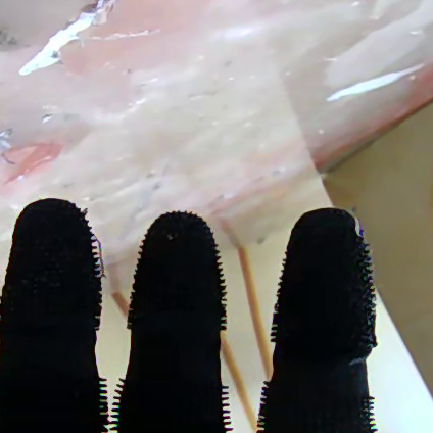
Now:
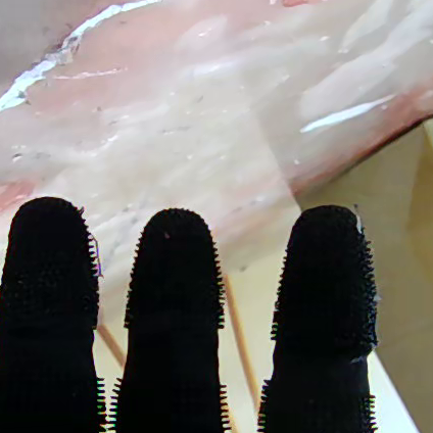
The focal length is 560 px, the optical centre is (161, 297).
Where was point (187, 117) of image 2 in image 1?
[214, 82]
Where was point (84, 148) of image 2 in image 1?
[112, 111]
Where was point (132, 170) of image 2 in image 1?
[157, 134]
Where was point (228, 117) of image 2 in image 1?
[255, 83]
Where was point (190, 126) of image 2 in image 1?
[217, 91]
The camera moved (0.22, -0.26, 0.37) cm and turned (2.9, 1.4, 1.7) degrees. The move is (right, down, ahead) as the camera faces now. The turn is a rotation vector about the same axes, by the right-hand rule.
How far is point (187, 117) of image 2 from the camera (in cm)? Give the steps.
In image 1: (214, 82)
Lens distortion: small
With the camera's turn undone = (214, 82) rotated by (-2.9, -1.4, -1.7) degrees = (194, 113)
Shift in x = 194 - 187 = 7 px, too small to triangulate
Depth by eye ≈ 16.5 cm
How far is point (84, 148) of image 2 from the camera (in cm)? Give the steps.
In image 1: (112, 111)
Lens distortion: small
With the camera's turn undone = (112, 111) rotated by (-2.9, -1.4, -1.7) degrees = (94, 143)
Shift in x = 94 - 84 = 10 px
Pixels from centre = 94 - 161 = -67 px
Depth = (focal length · move right - pixels from centre · move ahead) / shift = (560 · 0.22 - (-67) · 0.37) / 10 = (123.2 - (-24.79)) / 10 = 147.99 / 10 = 14.8 cm
